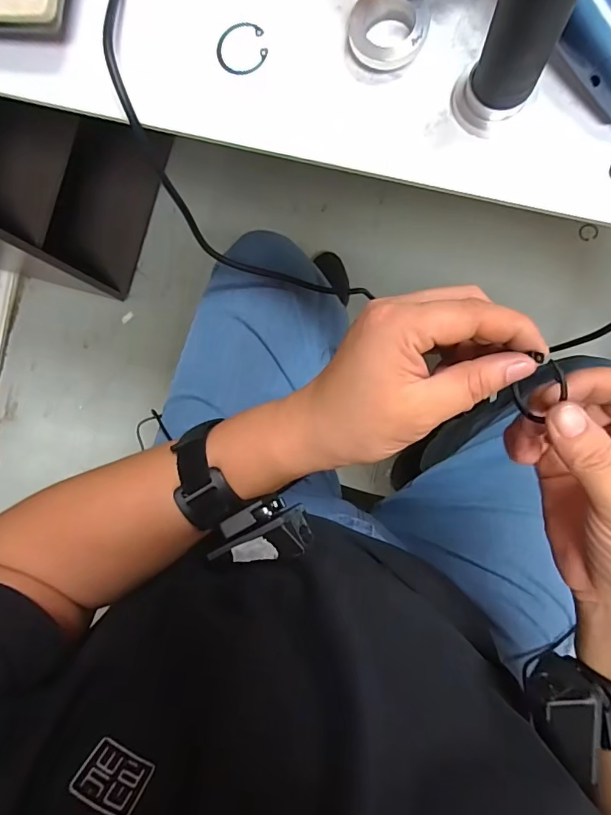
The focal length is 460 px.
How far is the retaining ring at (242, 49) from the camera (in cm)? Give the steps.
Edges: (242, 22), (242, 76)
Actual span ≈ 3.7 cm
Span in the image = 76 - 22 = 54 px
Depth = focal length × actual span / span in the image = 460 × 3.7 / 54 = 31.5 cm
